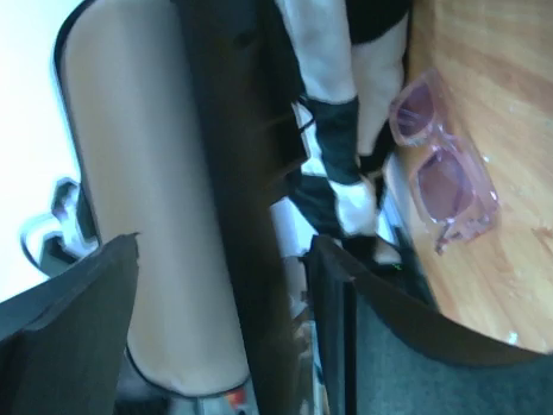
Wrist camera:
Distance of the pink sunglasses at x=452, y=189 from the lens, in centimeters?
30.5
